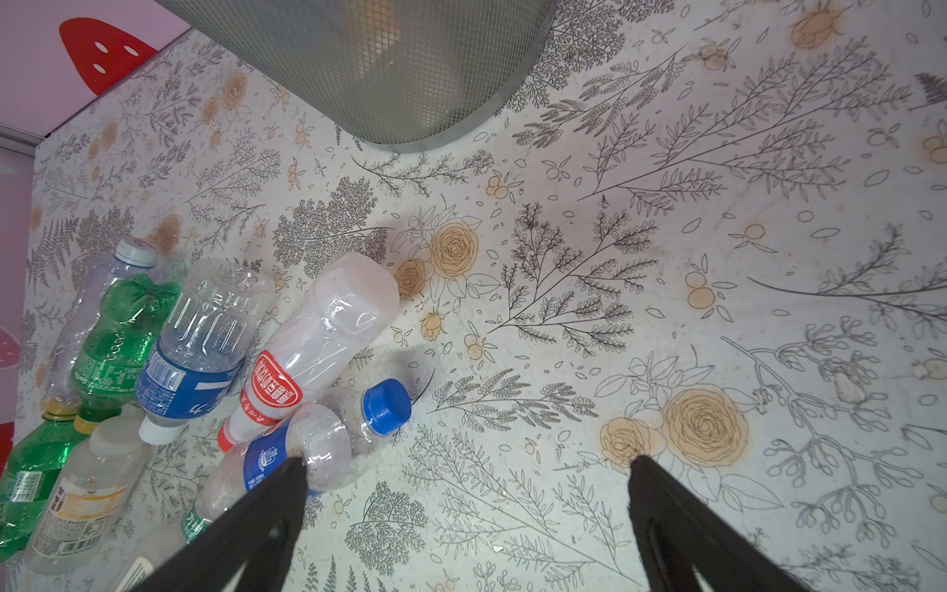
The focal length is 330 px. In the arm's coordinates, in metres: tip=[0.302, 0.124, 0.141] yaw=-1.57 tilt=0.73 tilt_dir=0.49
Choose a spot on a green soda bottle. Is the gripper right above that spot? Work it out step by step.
Green soda bottle: at (118, 338)
Going straight down, the gripper lands at: (542, 404)
Offset right in the picture ~ -0.393 m
Offset up in the picture ~ 0.041 m
Picture right, in the arm's axes = (cos(yaw), sin(yaw)) = (cos(-1.57), sin(-1.57)) = (0.001, -1.000)
Picture up, in the arm's axes = (-sin(yaw), cos(yaw)) = (1.000, 0.001)
Move = offset right * picture right + offset up * picture up = -0.393 * (0.001, -1.000) + 0.041 * (1.000, 0.001) = (0.041, 0.393) m
New position = tip + move = (0.302, 0.124) + (0.041, 0.393) = (0.343, 0.517) m
Length of the move = sqrt(0.041**2 + 0.393**2) = 0.395 m
Lined up (within 0.02 m)? 0.395 >= 0.02, so no
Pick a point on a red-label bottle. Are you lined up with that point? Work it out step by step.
Red-label bottle: at (307, 353)
Going straight down, the gripper lands at: (542, 404)
Offset right in the picture ~ -0.145 m
Offset up in the picture ~ 0.030 m
Picture right, in the arm's axes = (cos(yaw), sin(yaw)) = (cos(-1.57), sin(-1.57)) = (0.001, -1.000)
Picture up, in the arm's axes = (-sin(yaw), cos(yaw)) = (1.000, 0.001)
Move = offset right * picture right + offset up * picture up = -0.145 * (0.001, -1.000) + 0.030 * (1.000, 0.001) = (0.030, 0.145) m
New position = tip + move = (0.302, 0.124) + (0.030, 0.145) = (0.332, 0.269) m
Length of the move = sqrt(0.030**2 + 0.145**2) = 0.148 m
Lined up (within 0.02 m)? 0.148 >= 0.02, so no
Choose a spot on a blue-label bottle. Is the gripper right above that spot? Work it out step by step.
Blue-label bottle: at (190, 369)
Going straight down, the gripper lands at: (542, 404)
Offset right in the picture ~ -0.277 m
Offset up in the picture ~ 0.017 m
Picture right, in the arm's axes = (cos(yaw), sin(yaw)) = (cos(-1.57), sin(-1.57)) = (0.001, -1.000)
Picture up, in the arm's axes = (-sin(yaw), cos(yaw)) = (1.000, 0.001)
Move = offset right * picture right + offset up * picture up = -0.277 * (0.001, -1.000) + 0.017 * (1.000, 0.001) = (0.017, 0.277) m
New position = tip + move = (0.302, 0.124) + (0.017, 0.277) = (0.319, 0.401) m
Length of the move = sqrt(0.017**2 + 0.277**2) = 0.278 m
Lined up (within 0.02 m)? 0.278 >= 0.02, so no
